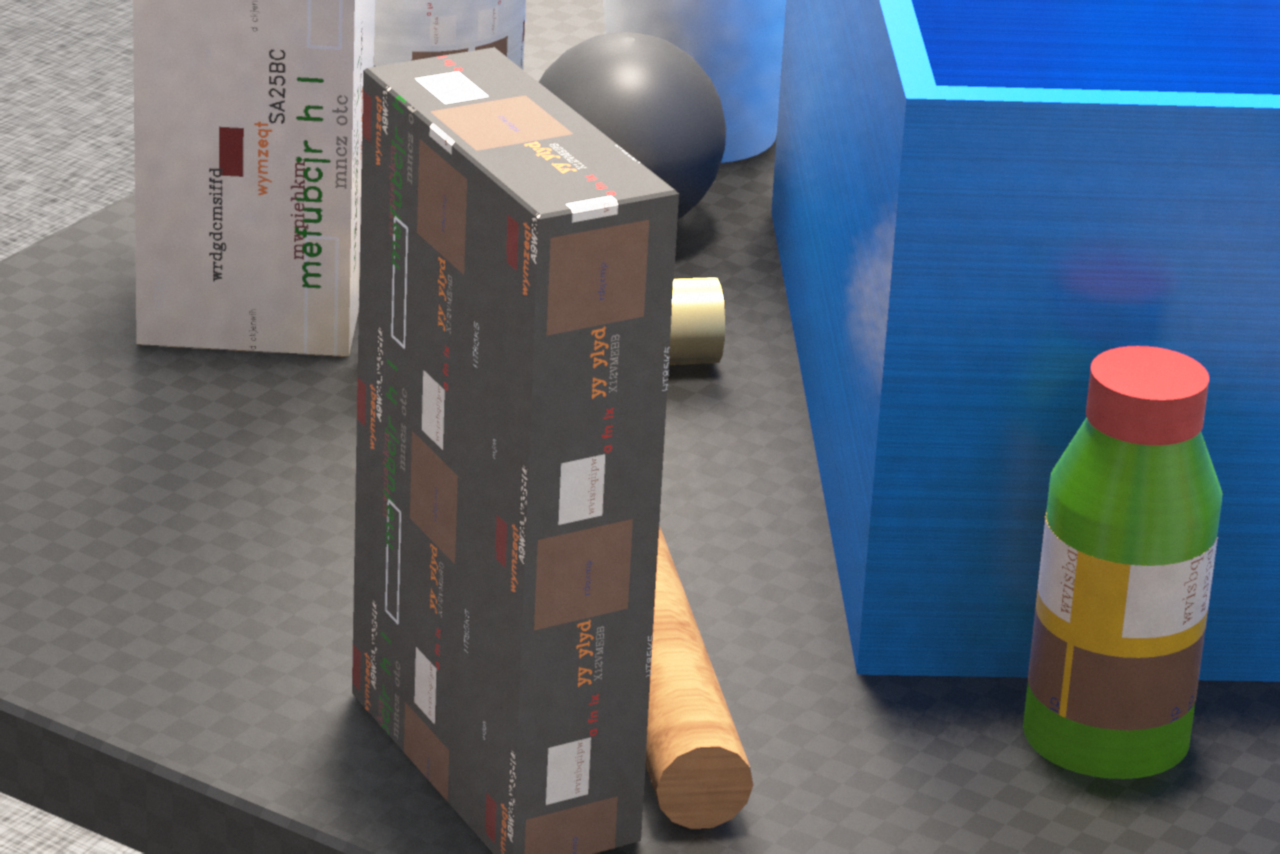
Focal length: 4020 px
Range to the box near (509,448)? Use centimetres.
95.2

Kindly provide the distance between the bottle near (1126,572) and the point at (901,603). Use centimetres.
8.1

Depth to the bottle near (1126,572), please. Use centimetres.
102.4

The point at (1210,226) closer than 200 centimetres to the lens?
Yes.

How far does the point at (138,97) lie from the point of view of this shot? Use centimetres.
120.7

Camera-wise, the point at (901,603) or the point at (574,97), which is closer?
point at (901,603)

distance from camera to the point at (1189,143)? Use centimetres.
102.4

